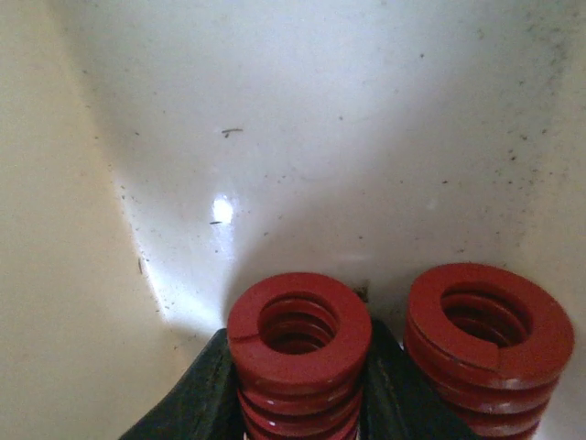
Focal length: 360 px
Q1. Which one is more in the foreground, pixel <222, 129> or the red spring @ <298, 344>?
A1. pixel <222, 129>

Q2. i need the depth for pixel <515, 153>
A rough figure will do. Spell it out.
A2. seventy millimetres

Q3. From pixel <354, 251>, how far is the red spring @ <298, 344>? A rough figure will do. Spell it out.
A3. thirty-one millimetres

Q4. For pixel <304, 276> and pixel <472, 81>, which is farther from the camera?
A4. pixel <304, 276>

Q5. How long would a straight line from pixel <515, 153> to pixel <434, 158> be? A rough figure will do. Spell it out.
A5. sixteen millimetres

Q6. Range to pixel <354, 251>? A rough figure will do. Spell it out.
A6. eighty-five millimetres

